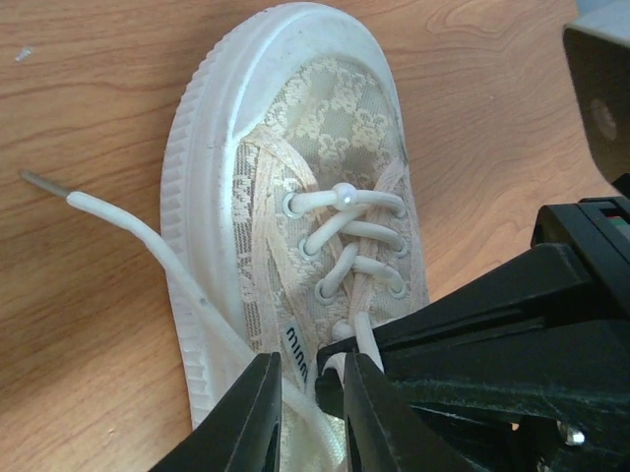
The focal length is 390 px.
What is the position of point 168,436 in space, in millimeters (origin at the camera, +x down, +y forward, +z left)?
(72, 139, 52)

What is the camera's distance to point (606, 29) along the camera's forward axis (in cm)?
6.9

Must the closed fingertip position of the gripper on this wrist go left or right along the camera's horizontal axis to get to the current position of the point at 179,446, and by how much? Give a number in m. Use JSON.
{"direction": "left", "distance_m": 0.020}

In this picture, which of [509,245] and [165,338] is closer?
[165,338]

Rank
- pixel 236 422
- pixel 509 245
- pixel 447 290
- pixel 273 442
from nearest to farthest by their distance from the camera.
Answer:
pixel 236 422 → pixel 273 442 → pixel 447 290 → pixel 509 245

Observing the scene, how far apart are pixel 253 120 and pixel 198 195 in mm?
30

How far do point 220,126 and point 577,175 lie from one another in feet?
1.316

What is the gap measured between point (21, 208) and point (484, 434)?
16.0 centimetres

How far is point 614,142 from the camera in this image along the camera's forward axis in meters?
0.083

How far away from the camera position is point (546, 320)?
0.331ft

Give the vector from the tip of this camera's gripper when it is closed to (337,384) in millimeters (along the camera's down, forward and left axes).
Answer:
(7, 12, -6)

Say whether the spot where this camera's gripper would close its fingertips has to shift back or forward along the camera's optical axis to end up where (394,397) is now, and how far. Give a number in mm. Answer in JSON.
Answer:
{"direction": "back", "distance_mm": 26}

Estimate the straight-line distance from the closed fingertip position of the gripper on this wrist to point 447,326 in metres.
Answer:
0.038

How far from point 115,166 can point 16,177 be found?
3.0 centimetres

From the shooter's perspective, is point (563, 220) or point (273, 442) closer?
point (273, 442)

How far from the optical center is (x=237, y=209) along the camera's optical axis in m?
0.118

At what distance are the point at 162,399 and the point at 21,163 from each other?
0.307 feet

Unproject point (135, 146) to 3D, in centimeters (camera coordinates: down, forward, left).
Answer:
(-3.5, 14.5, 6.7)

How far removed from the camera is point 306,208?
12.7 centimetres

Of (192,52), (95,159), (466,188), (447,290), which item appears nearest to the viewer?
(95,159)

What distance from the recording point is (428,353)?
0.323 feet

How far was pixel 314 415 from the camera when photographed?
4.30 inches

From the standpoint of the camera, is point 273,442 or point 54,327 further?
point 54,327

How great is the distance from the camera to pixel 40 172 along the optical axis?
0.127 m

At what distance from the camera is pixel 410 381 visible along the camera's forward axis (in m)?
0.096

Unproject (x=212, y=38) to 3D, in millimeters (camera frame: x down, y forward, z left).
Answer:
(-89, 170, 44)

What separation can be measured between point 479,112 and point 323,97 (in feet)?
0.652
